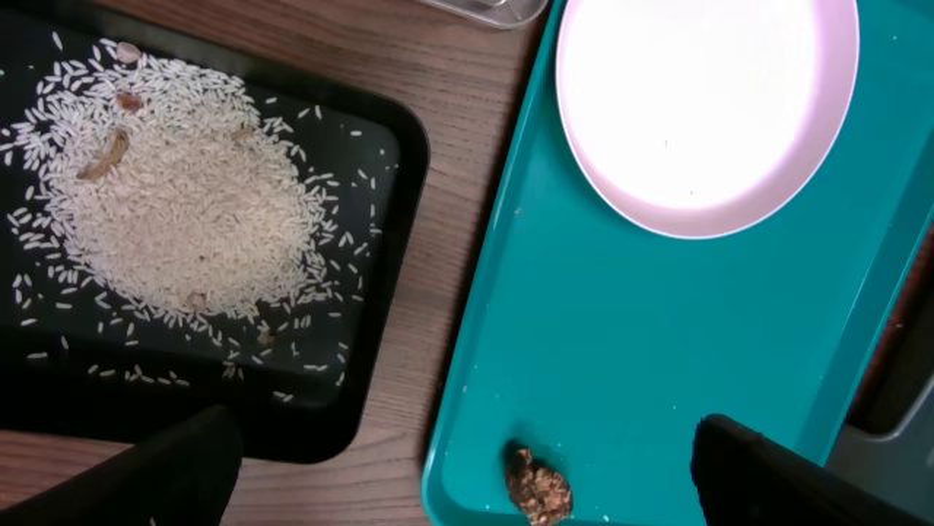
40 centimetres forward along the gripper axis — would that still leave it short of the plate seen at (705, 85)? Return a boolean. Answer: False
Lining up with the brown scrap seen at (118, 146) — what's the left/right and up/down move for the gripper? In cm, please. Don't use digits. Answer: Left sixteen centimetres and up two centimetres.
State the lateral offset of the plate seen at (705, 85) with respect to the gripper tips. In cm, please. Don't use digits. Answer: Right fourteen centimetres.
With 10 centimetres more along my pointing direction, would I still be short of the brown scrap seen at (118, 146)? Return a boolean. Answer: True
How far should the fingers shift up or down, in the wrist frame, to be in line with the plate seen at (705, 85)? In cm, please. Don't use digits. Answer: Up four centimetres.
